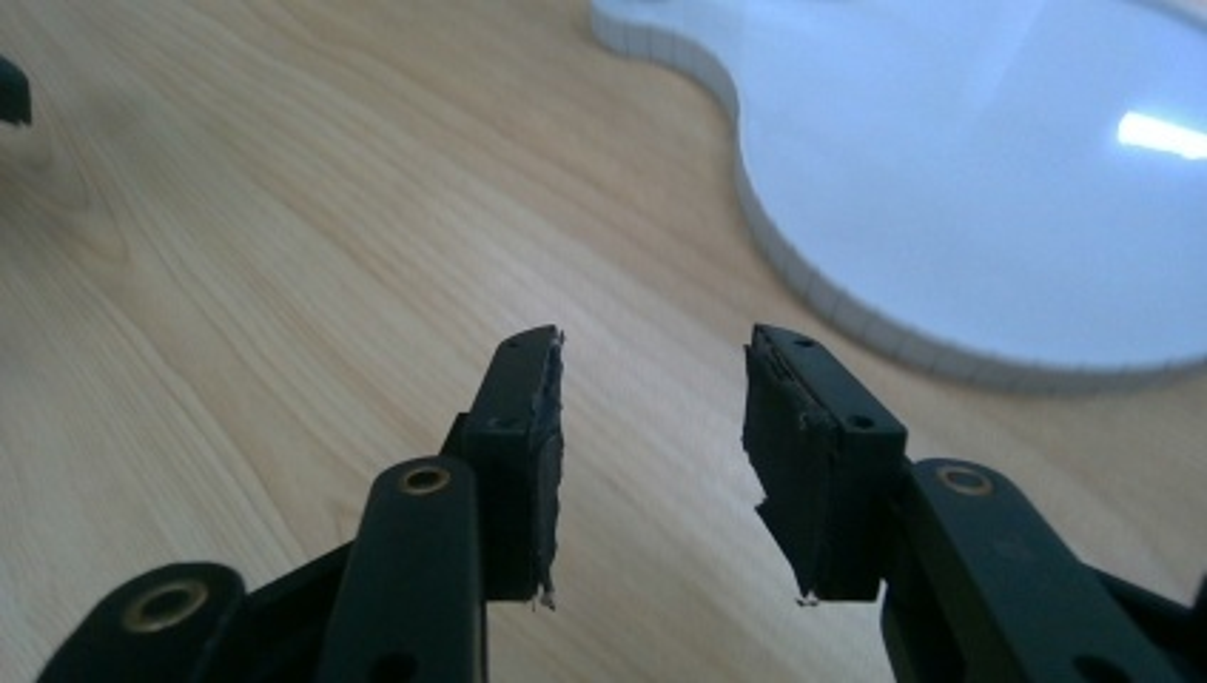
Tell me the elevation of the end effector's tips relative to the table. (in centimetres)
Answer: 6.1 cm
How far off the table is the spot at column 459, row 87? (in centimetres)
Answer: 0.0 cm
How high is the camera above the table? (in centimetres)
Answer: 16.4 cm
